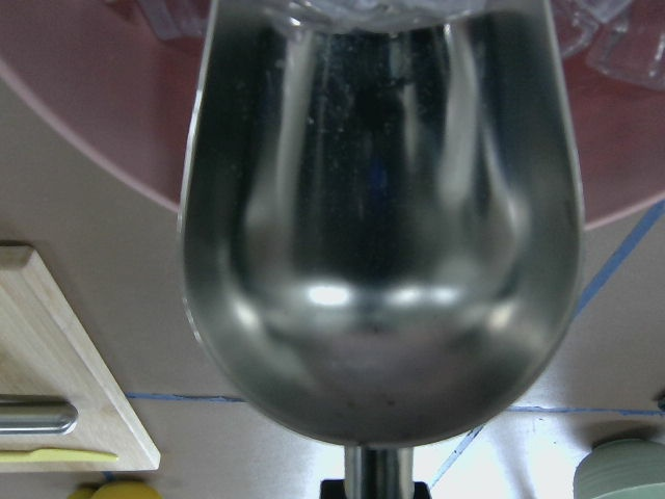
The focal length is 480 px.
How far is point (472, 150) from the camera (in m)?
0.12
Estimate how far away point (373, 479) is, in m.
0.11
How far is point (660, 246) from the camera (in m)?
0.29
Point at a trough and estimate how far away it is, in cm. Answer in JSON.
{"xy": [378, 228], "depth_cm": 11.9}
